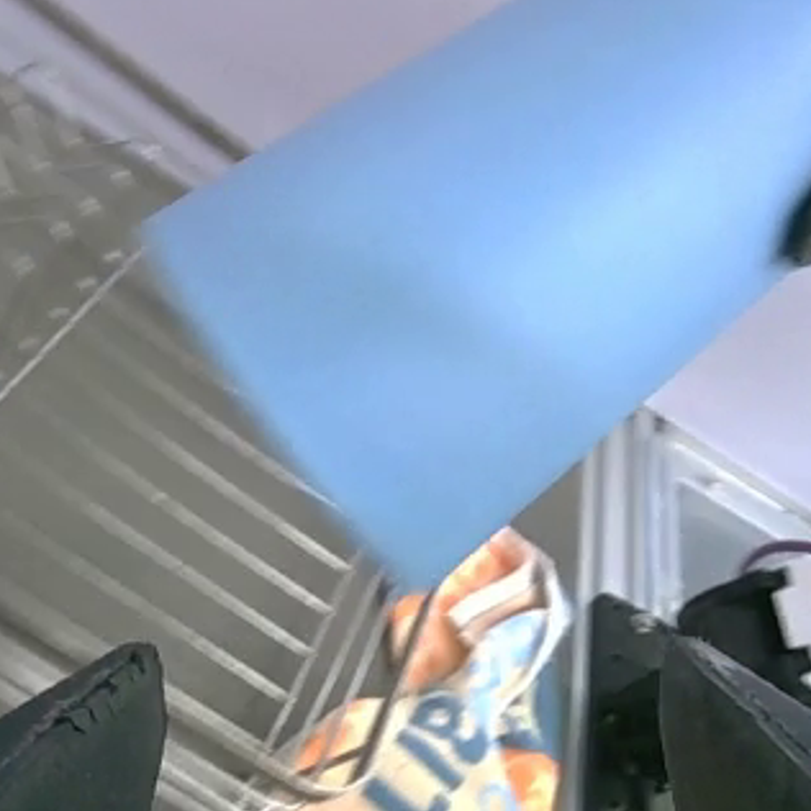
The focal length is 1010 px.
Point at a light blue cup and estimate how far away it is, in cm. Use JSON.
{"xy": [452, 278], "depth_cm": 15.2}
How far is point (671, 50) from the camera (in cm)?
15.3
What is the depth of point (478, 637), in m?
0.556
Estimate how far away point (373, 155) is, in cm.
15.3
